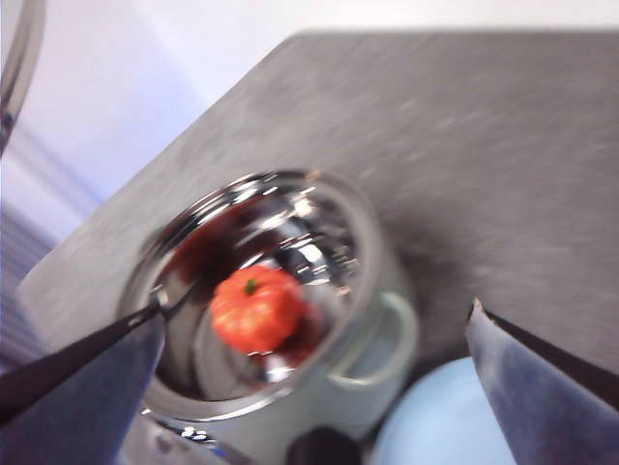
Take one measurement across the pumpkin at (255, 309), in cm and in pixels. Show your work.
True size ≈ 8.0 cm
Opposite edges: (223, 342), (289, 276)
Apparent size = √((289 − 223)² + (342 − 276)²) = 93 px
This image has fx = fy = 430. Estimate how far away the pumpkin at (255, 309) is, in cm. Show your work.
Depth = focal length × true size ÷ apparent size = 430 × 8.0 ÷ 93 = 37.0 cm
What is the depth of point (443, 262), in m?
0.445
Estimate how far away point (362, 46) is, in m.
0.809
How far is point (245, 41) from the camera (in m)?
1.112
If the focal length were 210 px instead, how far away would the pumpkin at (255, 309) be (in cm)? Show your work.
Depth = focal length × true size ÷ apparent size = 210 × 8.0 ÷ 93 = 18.1 cm
